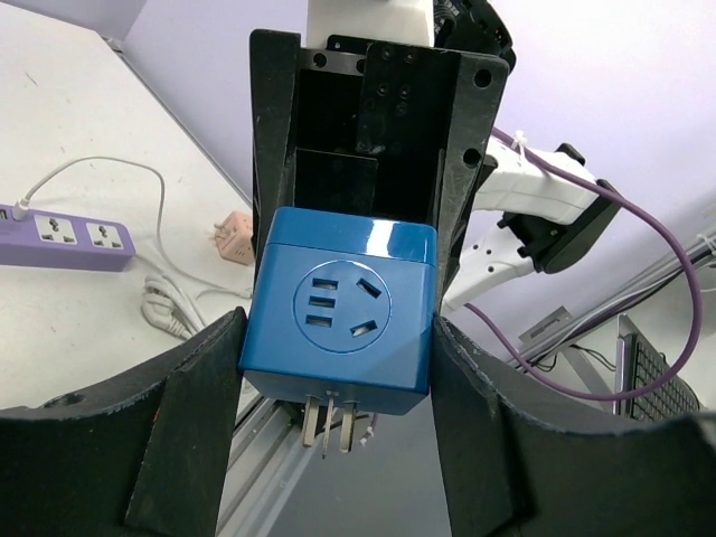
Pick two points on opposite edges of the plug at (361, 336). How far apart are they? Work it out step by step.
Physical size ~ 5.6 cm
Edge pixels: (248, 321), (428, 345)
Apparent size = sqrt((428 - 248)**2 + (345 - 321)**2) = 182 px
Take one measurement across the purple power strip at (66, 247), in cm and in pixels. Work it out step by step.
Physical size ~ 5.6 cm
Edge pixels: (65, 267), (68, 215)
Apparent size = sqrt((68 - 65)**2 + (267 - 215)**2) = 52 px
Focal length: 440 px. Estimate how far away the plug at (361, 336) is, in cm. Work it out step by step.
Distance = focal length * physical size / apparent size = 440 * 5.6 / 182 = 13.5 cm
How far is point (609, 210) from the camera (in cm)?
45.7
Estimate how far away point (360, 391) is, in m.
0.133
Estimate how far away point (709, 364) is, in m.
0.818
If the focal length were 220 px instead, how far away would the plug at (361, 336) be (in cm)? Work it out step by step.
Distance = focal length * physical size / apparent size = 220 * 5.6 / 182 = 6.8 cm
